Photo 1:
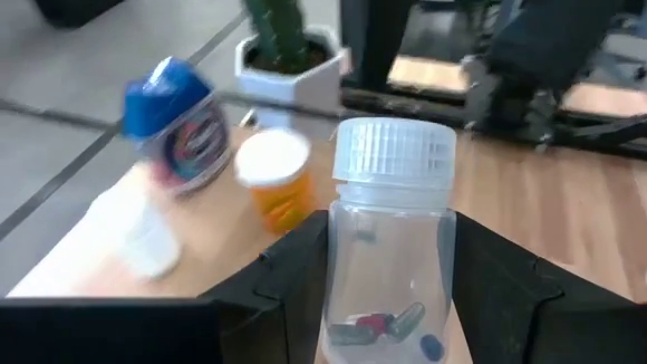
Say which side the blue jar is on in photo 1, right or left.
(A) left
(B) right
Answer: A
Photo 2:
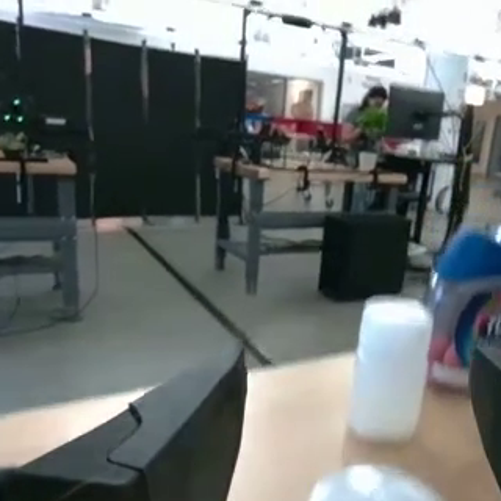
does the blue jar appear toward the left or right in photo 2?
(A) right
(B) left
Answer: A
